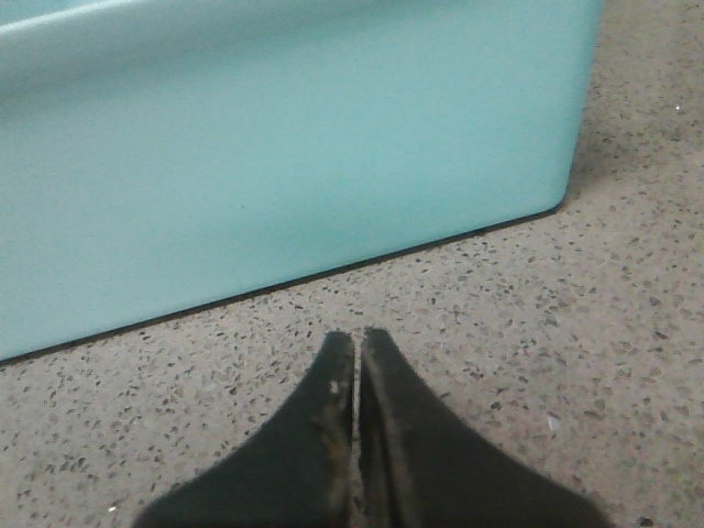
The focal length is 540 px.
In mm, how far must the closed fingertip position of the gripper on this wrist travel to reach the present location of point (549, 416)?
59

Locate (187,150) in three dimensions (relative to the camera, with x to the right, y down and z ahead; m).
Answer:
(-0.046, -0.025, 0.150)

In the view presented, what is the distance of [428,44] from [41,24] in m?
0.094

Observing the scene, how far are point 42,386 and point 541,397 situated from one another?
0.507ft

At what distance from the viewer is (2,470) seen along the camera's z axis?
0.509 feet

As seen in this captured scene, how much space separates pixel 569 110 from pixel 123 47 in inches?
5.10

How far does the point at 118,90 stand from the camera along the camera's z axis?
13.7 centimetres

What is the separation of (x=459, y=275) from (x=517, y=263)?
2.0 centimetres

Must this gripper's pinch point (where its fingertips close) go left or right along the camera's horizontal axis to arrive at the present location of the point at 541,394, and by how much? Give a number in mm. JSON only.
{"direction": "right", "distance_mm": 51}

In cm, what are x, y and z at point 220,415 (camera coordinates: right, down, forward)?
(-3.8, 5.0, 15.8)

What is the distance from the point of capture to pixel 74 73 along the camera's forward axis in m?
0.132

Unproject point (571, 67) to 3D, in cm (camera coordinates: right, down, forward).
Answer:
(6.5, -5.2, 16.2)

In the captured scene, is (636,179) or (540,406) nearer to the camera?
(540,406)

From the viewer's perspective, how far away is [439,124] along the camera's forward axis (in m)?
0.163

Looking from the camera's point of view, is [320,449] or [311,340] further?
[311,340]

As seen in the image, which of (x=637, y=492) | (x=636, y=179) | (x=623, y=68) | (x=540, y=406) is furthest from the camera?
(x=623, y=68)

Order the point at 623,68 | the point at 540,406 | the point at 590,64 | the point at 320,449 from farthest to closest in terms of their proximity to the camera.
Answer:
1. the point at 623,68
2. the point at 590,64
3. the point at 540,406
4. the point at 320,449

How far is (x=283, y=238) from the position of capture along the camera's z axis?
178mm

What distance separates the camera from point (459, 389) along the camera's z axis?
0.498ft

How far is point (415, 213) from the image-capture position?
0.605 ft

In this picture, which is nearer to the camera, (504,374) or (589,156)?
(504,374)

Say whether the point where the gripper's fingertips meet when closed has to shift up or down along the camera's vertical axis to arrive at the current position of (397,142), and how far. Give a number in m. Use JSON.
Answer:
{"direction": "up", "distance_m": 0.063}

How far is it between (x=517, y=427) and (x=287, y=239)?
0.292 feet

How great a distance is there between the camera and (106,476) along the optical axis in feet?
0.488

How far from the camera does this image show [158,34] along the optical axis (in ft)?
0.428

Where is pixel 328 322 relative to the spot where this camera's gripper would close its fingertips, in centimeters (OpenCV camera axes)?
(-0.8, -0.6, 6.3)

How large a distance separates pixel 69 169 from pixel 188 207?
3.2 centimetres
